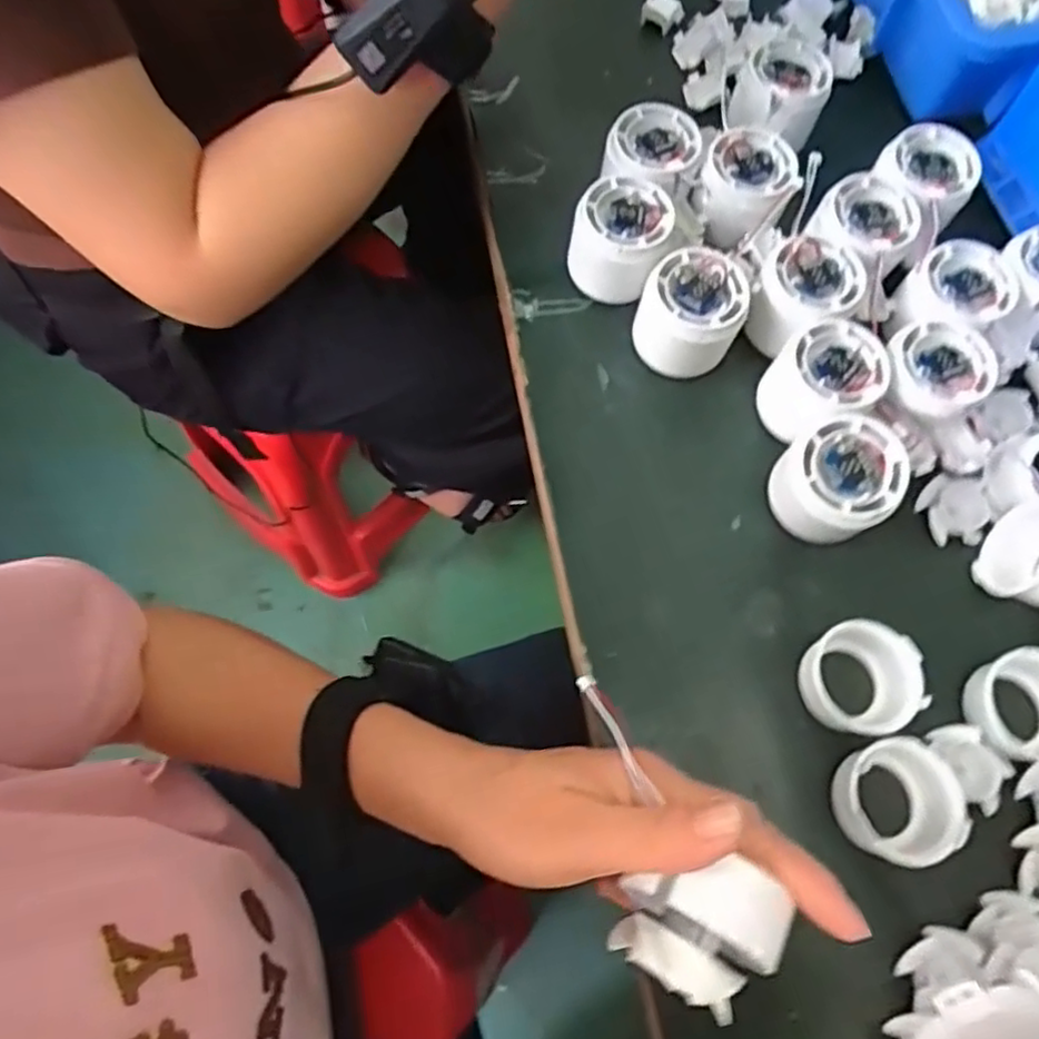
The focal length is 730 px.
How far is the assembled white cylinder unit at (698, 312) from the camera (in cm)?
43.0
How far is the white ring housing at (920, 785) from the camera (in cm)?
35.3
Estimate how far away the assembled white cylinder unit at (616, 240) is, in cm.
44.6
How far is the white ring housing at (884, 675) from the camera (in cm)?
37.4
